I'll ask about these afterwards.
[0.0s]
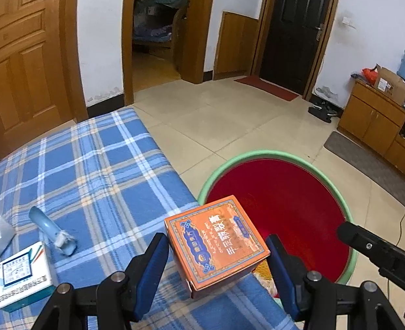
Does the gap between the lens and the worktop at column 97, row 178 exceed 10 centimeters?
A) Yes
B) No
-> A
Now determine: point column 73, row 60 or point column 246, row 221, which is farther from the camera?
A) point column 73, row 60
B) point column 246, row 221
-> A
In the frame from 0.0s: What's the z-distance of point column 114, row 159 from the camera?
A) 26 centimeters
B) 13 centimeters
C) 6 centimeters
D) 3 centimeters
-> A
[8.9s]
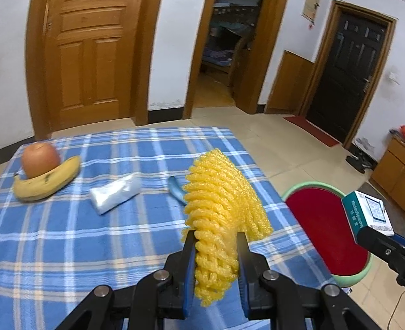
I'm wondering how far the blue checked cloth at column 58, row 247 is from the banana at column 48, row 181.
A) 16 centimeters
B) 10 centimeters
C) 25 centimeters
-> B
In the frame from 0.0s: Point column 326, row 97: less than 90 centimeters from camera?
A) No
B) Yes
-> A
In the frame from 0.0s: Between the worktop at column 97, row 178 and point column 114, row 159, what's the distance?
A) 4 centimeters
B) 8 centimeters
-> A
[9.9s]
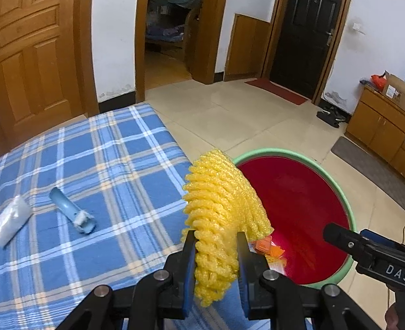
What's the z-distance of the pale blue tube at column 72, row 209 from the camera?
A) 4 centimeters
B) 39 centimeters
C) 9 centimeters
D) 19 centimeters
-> D
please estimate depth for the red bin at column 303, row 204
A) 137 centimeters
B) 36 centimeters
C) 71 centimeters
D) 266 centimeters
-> B
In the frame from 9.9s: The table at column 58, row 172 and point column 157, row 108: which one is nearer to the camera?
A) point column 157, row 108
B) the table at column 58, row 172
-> B
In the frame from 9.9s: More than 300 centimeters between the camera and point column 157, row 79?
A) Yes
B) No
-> B
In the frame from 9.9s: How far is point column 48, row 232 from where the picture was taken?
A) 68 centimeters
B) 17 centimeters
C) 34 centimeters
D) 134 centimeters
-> B
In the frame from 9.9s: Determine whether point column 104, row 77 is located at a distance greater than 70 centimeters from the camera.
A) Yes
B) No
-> A
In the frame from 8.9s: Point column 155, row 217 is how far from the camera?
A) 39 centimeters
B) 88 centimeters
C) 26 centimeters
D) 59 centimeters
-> C
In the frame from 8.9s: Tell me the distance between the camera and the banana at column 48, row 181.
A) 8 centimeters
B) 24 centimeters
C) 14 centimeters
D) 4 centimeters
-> B
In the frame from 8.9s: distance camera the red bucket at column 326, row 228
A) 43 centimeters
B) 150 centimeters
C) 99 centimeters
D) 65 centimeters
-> A
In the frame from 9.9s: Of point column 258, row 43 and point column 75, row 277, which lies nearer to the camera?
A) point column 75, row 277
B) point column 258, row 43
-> A
